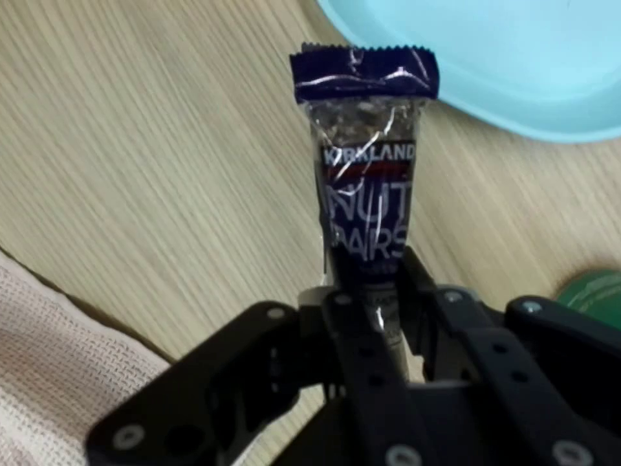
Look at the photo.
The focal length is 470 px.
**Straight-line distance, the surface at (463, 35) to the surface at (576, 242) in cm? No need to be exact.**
12

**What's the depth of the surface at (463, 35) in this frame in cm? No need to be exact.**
22

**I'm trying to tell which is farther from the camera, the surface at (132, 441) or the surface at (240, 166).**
surface at (240, 166)

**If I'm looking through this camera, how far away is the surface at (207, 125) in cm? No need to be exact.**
24

